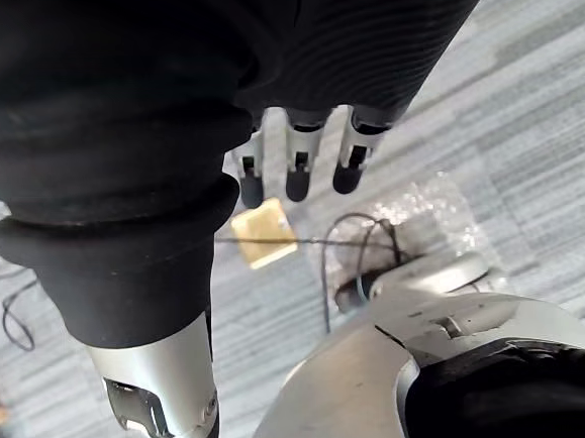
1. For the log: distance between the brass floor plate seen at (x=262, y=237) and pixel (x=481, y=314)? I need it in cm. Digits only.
51.6
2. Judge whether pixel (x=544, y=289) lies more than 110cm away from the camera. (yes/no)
No.
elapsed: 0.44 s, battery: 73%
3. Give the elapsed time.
0.44 s
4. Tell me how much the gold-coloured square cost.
I can't tell its price from a photo.
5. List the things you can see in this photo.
A black and silver robotic hand, a gold-coloured square plate, dark cables, some clear plastic and a grey striped floor.
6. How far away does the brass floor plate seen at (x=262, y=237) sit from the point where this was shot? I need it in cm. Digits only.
66.1
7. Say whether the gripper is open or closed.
It looks open.
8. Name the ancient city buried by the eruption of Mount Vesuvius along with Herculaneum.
Pompeii
